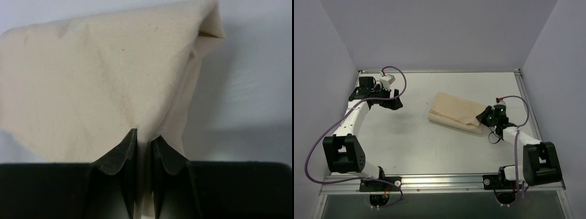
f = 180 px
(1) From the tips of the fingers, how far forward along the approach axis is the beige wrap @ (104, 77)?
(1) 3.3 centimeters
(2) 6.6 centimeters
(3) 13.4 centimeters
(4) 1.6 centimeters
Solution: (2) 6.6 centimeters
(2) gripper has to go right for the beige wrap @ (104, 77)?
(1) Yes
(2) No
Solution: (2) No
